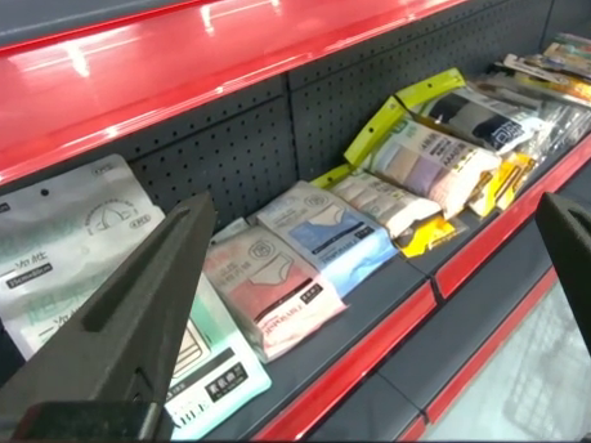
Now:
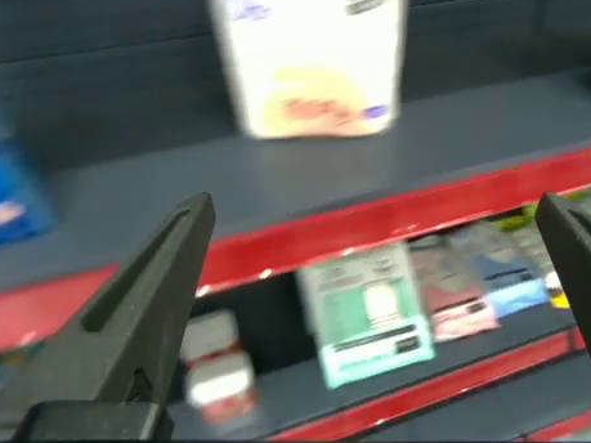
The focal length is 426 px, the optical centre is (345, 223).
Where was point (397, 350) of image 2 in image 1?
[211, 397]
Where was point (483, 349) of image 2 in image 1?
[337, 343]
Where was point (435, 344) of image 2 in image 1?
[270, 363]
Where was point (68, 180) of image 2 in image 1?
out of view
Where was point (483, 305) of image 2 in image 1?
[321, 286]
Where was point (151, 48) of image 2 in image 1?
out of view
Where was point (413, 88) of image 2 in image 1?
out of view
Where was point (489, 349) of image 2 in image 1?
[345, 340]
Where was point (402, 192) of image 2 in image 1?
out of view
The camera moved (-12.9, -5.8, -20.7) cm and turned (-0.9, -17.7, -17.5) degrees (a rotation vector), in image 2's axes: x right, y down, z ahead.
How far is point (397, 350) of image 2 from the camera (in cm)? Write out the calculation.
In image 1: (211, 397)
Lens distortion: small
With the camera's turn undone = (211, 397) rotated by (0.9, 17.7, 17.5) degrees = (304, 353)
Shift in x = 304 - 397 = -93 px
Pixels from centre = 304 - 345 = -41 px
Depth = (focal length * move right - pixels from centre * move ahead) / shift = (426 * (-12.9) - (-41) * (-20.7)) / (-93) = (-5495.4 - 848.7) / (-93) = -6344.1 / (-93) = 68.2 cm
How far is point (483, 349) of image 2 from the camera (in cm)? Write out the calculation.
In image 1: (337, 343)
Lens distortion: small
With the camera's turn undone = (337, 343) rotated by (0.9, 17.7, 17.5) degrees = (433, 351)
Shift in x = 433 - 483 = -50 px
Pixels from centre = 433 - 345 = 88 px
Depth = (focal length * move right - pixels from centre * move ahead) / shift = (426 * (-12.9) - 88 * (-20.7)) / (-50) = (-5495.4 - (-1821.6)) / (-50) = -3673.8 / (-50) = 73.5 cm
